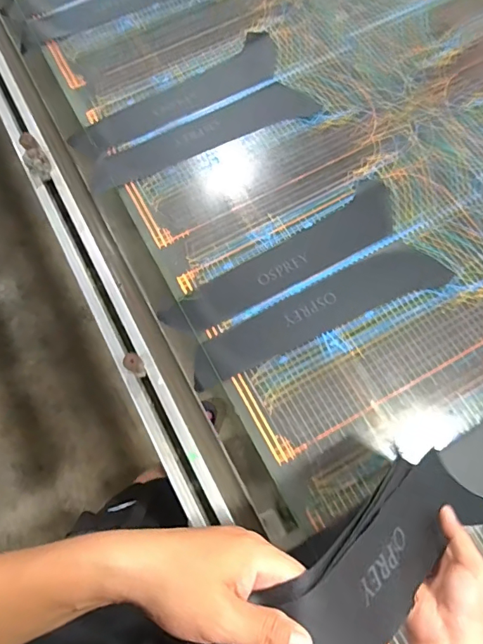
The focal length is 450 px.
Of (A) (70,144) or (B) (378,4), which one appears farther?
(B) (378,4)

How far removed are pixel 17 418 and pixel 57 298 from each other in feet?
1.33

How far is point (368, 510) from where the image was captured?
383 millimetres

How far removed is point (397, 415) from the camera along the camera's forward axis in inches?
25.44

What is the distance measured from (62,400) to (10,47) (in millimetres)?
959

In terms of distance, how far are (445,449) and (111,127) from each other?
79.4 cm

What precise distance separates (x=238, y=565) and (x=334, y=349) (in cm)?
42.5

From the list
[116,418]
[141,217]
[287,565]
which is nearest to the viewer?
[287,565]

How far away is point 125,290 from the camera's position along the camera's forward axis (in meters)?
0.71

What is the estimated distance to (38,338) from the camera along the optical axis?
148.1 centimetres

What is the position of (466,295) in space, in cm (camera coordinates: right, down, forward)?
(35.3, -4.1, 70.2)

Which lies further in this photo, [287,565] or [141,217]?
[141,217]

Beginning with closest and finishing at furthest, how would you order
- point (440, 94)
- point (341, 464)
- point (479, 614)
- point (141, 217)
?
point (479, 614) < point (341, 464) < point (141, 217) < point (440, 94)

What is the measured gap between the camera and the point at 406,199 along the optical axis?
762 millimetres

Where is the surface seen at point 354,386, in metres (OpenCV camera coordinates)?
(0.168, 0.096, 0.664)

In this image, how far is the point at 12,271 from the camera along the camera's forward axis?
1522 millimetres

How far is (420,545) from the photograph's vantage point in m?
0.43

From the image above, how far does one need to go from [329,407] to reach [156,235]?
395 mm

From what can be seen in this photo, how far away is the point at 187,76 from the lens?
0.89 metres

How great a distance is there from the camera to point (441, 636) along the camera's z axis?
1.265 ft

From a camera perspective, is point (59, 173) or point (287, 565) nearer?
point (287, 565)

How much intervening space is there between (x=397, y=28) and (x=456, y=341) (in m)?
0.66

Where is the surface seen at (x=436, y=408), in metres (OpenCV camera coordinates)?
(0.281, 0.125, 0.645)
